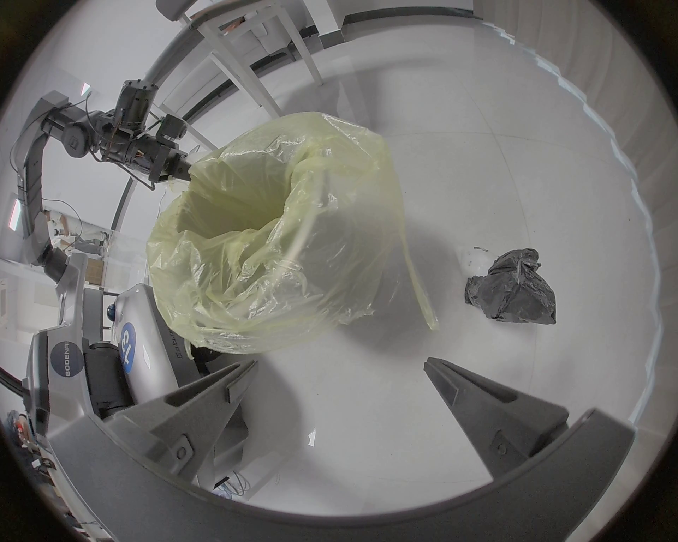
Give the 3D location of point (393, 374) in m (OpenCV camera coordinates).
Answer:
(0.100, 0.185, 0.294)

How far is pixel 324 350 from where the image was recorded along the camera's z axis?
34.4cm

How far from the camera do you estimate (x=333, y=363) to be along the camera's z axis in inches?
13.13

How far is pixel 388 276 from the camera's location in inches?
13.00

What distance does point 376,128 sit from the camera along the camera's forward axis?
401mm

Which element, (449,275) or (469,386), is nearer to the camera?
(469,386)

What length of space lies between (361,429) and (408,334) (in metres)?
0.218

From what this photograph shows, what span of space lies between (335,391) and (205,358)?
1.058 feet

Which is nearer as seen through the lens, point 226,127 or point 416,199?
point 416,199

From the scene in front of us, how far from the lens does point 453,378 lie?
2.51 inches

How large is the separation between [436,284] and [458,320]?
0.242ft

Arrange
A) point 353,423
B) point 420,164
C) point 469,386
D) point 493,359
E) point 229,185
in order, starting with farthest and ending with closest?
point 420,164
point 353,423
point 493,359
point 229,185
point 469,386

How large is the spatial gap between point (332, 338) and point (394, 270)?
0.577 feet

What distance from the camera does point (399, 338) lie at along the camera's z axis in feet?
0.996

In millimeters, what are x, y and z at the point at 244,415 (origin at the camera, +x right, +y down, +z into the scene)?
(-251, 388, 380)

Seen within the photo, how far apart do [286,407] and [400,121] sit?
761mm

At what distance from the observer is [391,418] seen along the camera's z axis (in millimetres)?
277

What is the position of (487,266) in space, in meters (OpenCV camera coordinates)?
(0.215, -0.008, 0.216)

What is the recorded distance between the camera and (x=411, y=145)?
360 mm

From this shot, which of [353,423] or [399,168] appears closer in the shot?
[353,423]

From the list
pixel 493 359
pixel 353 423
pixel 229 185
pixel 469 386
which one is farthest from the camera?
pixel 353 423

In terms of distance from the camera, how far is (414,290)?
0.310 meters

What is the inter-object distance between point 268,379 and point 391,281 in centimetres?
35.3
